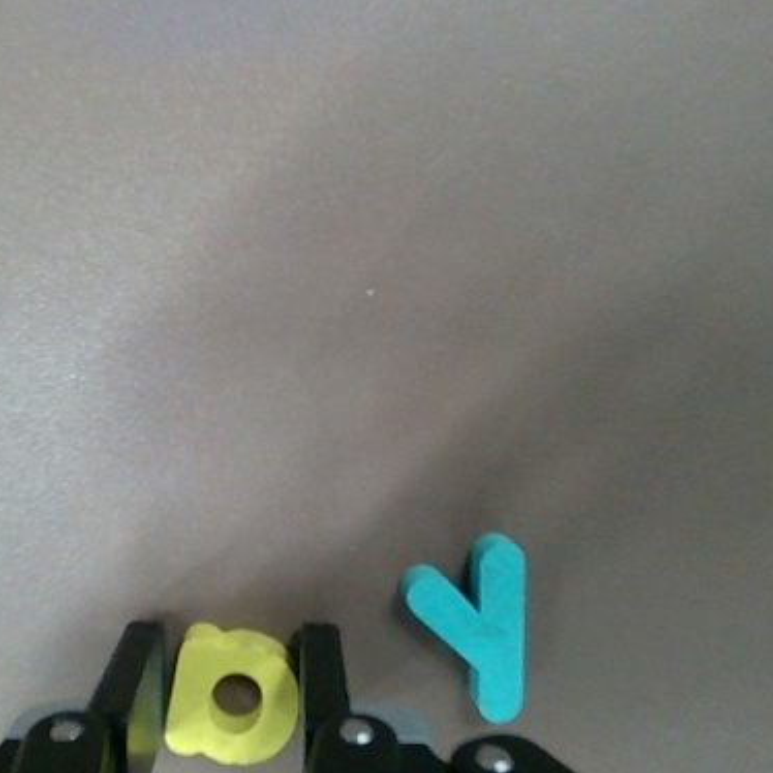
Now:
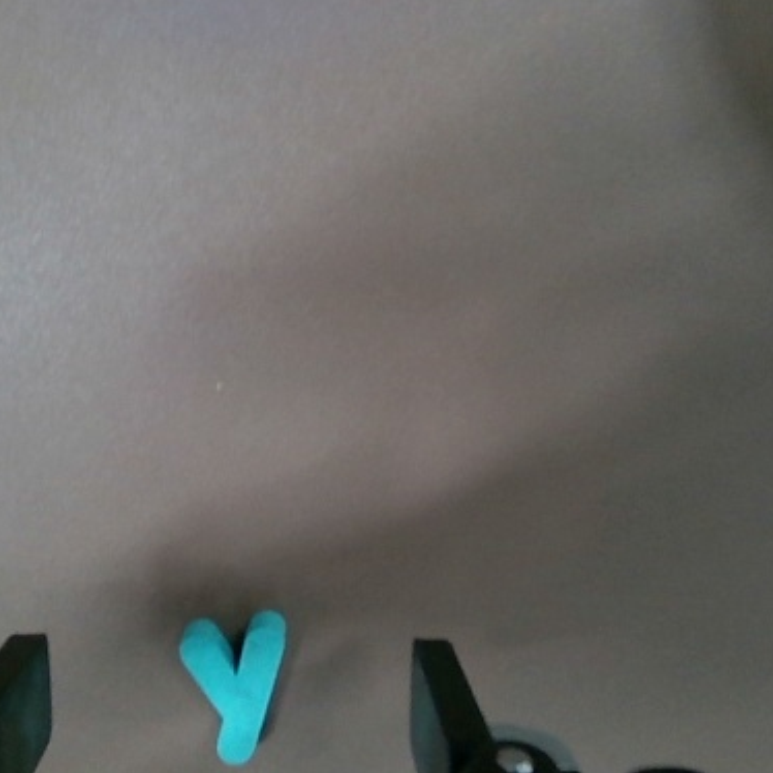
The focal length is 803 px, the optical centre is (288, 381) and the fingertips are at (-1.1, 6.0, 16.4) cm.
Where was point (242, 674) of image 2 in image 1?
[486, 610]
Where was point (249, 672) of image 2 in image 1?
[493, 606]
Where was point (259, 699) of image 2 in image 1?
[512, 635]
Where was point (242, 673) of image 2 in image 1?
[485, 609]
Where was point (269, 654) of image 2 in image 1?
[512, 579]
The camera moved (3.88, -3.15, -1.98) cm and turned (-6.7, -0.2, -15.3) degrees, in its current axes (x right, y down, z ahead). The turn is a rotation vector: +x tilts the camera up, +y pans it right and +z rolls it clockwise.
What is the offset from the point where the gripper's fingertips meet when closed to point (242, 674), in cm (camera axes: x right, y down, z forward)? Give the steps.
Same point in image 1: (486, 610)
Lens distortion: small
Without the rotation = (486, 610) rotated by (6.7, 0.2, 15.3) degrees = (430, 555)
Shift in x = 430 − 242 = 188 px
Pixels from centre = 430 − 288 = 142 px
Depth = (focal length × move right − pixels from centre × move ahead) ÷ shift = (803 × 3.88 − 142 × (-1.98)) ÷ 188 = (3115.64 − (-281.16)) ÷ 188 = 3396.8 ÷ 188 = 18.1 cm
Right of the camera = (x − centre x) × depth ÷ focal length = (242 − 288) × 18.1 ÷ 803 = -1.0 cm
Down from the camera = (y − centre y) × depth ÷ focal length = (674 − 381) × 18.1 ÷ 803 = 6.6 cm
Offset = (right, down, depth) − fingertips = (-1.0, 6.6, 18.1) − (-1.1, 6.0, 16.4) = (0.1, 0.6, 1.7) cm
If I closed now, would that point be between the fingertips? no
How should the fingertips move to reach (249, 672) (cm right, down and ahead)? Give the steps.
Same point in image 1: (493, 606)
Lens distortion: small
Without the rotation = (493, 606) rotated by (6.7, 0.2, 15.3) degrees = (437, 553)
Shift in x = 437 − 249 = 188 px
Pixels from centre = 437 − 288 = 149 px
Depth = (focal length × move right − pixels from centre × move ahead) ÷ shift = (803 × 3.88 − 149 × (-1.98)) ÷ 188 = (3115.64 − (-295.02)) ÷ 188 = 3410.66 ÷ 188 = 18.1 cm
Right of the camera = (x − centre x) × depth ÷ focal length = (249 − 288) × 18.1 ÷ 803 = -0.9 cm
Down from the camera = (y − centre y) × depth ÷ focal length = (672 − 381) × 18.1 ÷ 803 = 6.6 cm
Offset = (right, down, depth) − fingertips = (-0.9, 6.6, 18.1) − (-1.1, 6.0, 16.4) = (0.2, 0.6, 1.7) cm
If I closed now, would that point be between the fingertips? no
